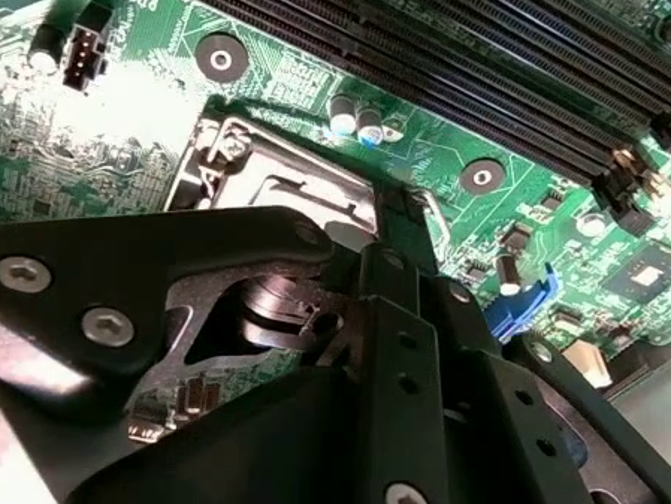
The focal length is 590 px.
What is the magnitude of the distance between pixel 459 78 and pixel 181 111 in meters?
0.067

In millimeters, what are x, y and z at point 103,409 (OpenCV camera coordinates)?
(-28, 19, 71)

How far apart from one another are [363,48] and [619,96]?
2.49 inches

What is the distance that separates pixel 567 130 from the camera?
0.146m

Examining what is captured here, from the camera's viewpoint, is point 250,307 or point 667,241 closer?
point 250,307

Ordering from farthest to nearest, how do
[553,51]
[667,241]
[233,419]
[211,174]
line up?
1. [667,241]
2. [211,174]
3. [553,51]
4. [233,419]

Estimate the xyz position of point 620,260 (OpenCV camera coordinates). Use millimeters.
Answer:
(90, 3, 185)

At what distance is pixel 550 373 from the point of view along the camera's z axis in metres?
0.114

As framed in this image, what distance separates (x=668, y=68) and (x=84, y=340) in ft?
0.442

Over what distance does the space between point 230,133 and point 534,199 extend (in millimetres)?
86

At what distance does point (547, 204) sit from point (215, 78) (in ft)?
0.317

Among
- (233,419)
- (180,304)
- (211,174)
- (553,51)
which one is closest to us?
(233,419)

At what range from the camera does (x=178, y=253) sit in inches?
3.65

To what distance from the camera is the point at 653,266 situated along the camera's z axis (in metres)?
0.186

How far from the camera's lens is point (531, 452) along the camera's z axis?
80mm

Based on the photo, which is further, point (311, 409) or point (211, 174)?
point (211, 174)

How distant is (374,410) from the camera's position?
75mm

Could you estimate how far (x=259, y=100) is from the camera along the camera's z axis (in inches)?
5.71

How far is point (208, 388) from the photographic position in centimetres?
22.3

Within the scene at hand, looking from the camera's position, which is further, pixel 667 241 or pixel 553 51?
pixel 667 241

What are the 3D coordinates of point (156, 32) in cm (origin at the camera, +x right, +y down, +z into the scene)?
(-4.0, -4.9, 13.3)

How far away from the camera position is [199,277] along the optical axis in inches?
3.67

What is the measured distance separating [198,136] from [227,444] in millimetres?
96
